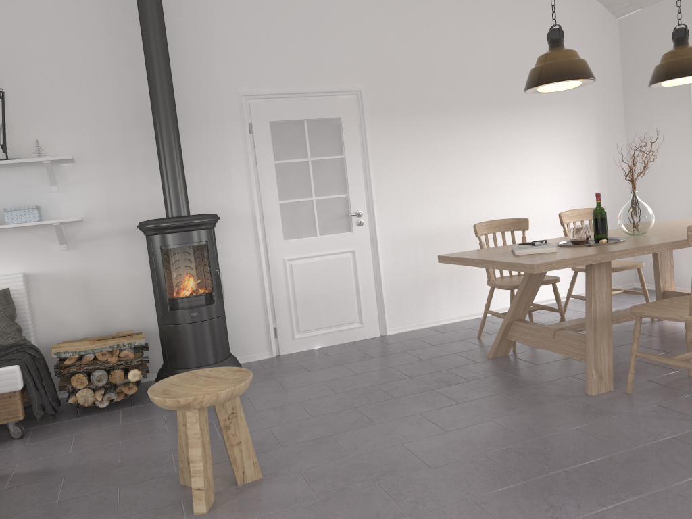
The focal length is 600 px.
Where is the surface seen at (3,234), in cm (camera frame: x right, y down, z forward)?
(-234, -17, 409)

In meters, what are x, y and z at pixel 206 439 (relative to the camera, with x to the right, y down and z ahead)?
(-0.57, 0.73, 2.44)

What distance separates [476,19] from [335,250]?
2401 millimetres

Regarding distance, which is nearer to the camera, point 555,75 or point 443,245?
point 555,75

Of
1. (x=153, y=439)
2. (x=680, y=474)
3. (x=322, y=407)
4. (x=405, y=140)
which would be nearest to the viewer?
(x=680, y=474)

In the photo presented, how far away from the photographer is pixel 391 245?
509cm

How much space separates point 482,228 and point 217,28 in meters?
2.51

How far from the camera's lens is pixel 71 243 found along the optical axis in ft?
13.9

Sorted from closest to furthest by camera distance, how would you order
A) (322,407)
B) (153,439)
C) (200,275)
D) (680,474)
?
(680,474)
(153,439)
(322,407)
(200,275)

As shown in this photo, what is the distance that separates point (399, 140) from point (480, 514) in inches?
138

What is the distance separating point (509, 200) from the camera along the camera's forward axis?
216 inches

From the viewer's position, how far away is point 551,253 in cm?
337

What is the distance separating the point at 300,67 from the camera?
4.74m

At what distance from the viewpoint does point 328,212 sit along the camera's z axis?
4.91m

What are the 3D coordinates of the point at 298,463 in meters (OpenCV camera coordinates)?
(-0.22, 0.93, 2.73)

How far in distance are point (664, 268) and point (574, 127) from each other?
1.87 metres

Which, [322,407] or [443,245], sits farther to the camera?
[443,245]

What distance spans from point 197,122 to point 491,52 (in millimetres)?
2677

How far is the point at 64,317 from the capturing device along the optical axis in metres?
4.25

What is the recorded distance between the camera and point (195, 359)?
3.99 meters

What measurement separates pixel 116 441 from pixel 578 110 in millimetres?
4856

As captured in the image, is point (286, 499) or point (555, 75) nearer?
point (286, 499)

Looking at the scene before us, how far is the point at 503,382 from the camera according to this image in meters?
3.55
